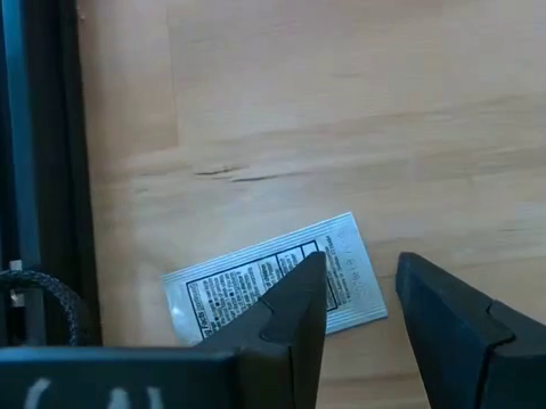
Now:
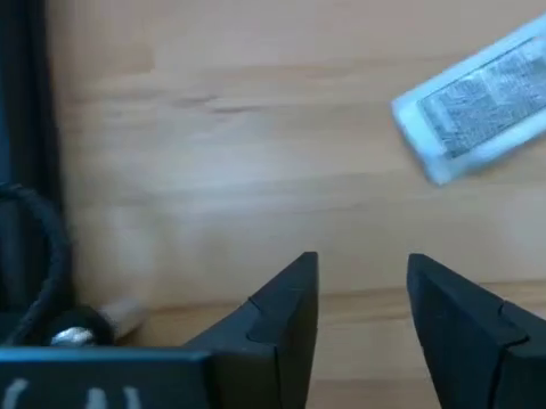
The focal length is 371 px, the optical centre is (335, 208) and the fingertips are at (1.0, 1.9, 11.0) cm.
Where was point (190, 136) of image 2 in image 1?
[215, 206]
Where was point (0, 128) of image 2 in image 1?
[31, 213]
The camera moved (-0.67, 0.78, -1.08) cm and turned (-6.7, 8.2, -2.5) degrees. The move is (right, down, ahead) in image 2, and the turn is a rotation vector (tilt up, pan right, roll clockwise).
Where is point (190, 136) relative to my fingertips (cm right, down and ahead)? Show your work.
In image 1: (215, 206)
Lens distortion: small
Without the rotation = (215, 206) rotated by (6.7, -8.2, 2.5) degrees = (153, 154)
Disparity in x = 153 - 190 = -37 px
Pixels from centre = 153 - 335 = -182 px
Depth = (focal length * move right - pixels from centre * move ahead) / disparity = (371 * (-0.67) - (-182) * (-1.08)) / (-37) = (-248.57 - 196.56) / (-37) = -445.13 / (-37) = 12.0 cm
Right of the camera = (x - centre x) * depth / focal length = (190 - 335) * 12.0 / 371 = -4.7 cm
Down from the camera = (y - centre y) * depth / focal length = (136 - 208) * 12.0 / 371 = -2.3 cm
Offset = (right, down, depth) - fingertips = (-4.7, -2.3, 12.0) - (1.0, 1.9, 11.0) = (-5.7, -4.2, 1.0) cm
Would the fingertips close on that exact spot? no
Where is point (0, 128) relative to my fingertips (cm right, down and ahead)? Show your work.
In image 1: (31, 213)
Lens distortion: small
Without the rotation = (31, 213) rotated by (6.7, -8.2, 2.5) degrees = (-72, 150)
Disparity in x = -72 - 0 = -72 px
Pixels from centre = -72 - 335 = -407 px
Depth = (focal length * move right - pixels from centre * move ahead) / disparity = (371 * (-0.67) - (-407) * (-1.08)) / (-72) = (-248.57 - 439.56) / (-72) = -688.13 / (-72) = 9.6 cm
Right of the camera: about -8.8 cm
Down from the camera: about -2.1 cm
Offset = (right, down, depth) - fingertips = (-8.8, -2.1, 9.6) - (1.0, 1.9, 11.0) = (-9.8, -4.0, -1.4) cm
Would the fingertips close on that exact spot? no
